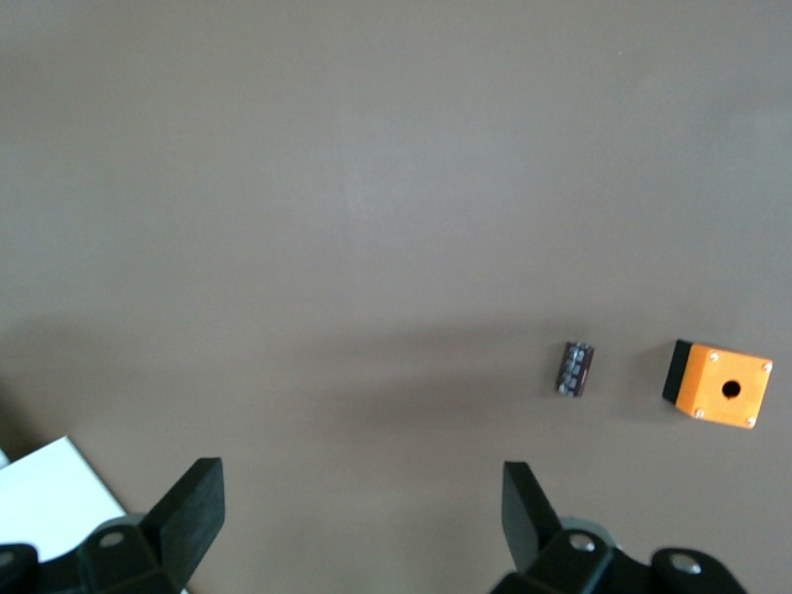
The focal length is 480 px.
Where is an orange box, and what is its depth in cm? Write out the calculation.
Pixel: (713, 384)
Opposite edges: (708, 420), (724, 350)
Size in pixels = √((724 − 708)² + (420 − 350)²) = 72 px
Actual size ≈ 8.0 cm
Distance from the camera = focal length × actual size ÷ size in pixels = 480 × 8.0 ÷ 72 = 53.3 cm
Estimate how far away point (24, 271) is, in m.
0.591
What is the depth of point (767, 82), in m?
0.537
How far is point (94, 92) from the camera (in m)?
0.560
